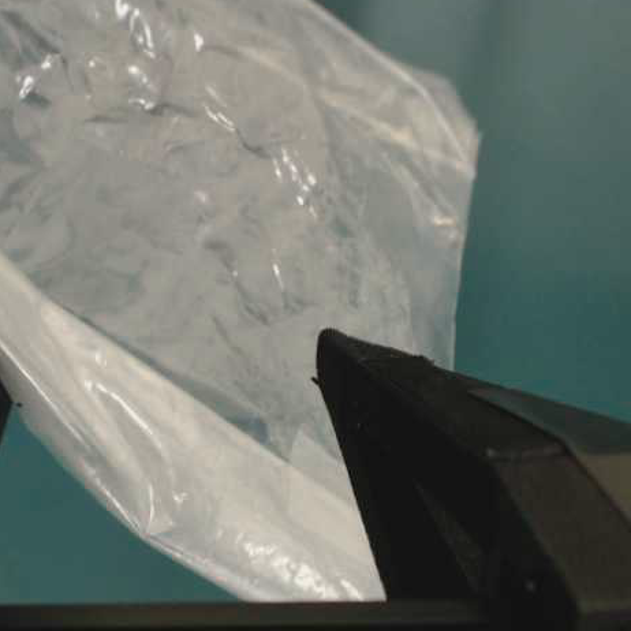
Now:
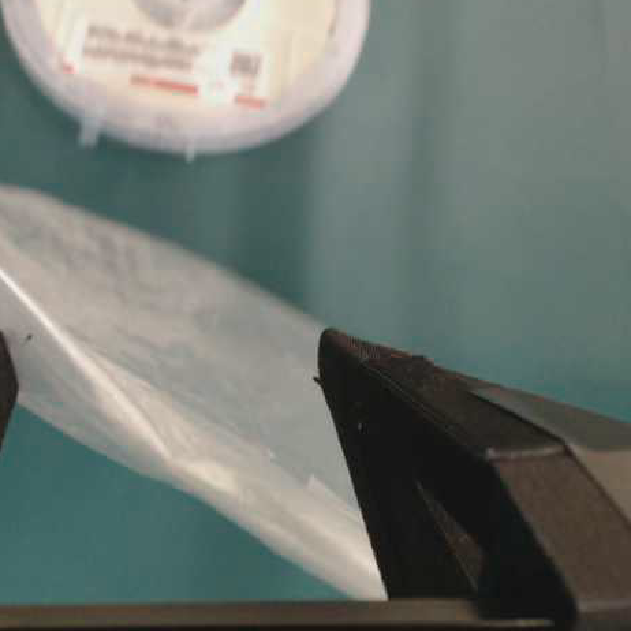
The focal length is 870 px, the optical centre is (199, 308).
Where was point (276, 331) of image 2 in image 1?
[295, 198]
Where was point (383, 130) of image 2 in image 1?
out of view
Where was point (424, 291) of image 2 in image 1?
[472, 177]
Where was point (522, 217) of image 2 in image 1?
[598, 107]
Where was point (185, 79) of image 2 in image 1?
out of view
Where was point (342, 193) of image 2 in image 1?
[397, 41]
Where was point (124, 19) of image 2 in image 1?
out of view
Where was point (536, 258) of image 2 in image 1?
[604, 159]
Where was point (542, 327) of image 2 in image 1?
[597, 241]
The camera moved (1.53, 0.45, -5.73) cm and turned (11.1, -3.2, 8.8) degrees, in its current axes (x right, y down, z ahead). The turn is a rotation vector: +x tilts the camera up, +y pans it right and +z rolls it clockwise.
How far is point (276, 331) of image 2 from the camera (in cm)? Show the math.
In image 1: (295, 198)
Lens distortion: small
With the camera's turn undone = (295, 198) rotated by (-11.1, 3.2, -8.8) degrees = (339, 349)
Shift in x = 339 - 276 = 63 px
Pixels from centre = 339 - 199 = 140 px
Depth = (focal length * move right - pixels from centre * move ahead) / shift = (870 * 1.53 - 140 * (-5.73)) / 63 = (1331.1 - (-802.2)) / 63 = 2133.3 / 63 = 33.9 cm
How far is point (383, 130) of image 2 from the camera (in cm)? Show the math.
In image 1: out of view, so can't triangulate
Estimated depth ≈ 38.2 cm
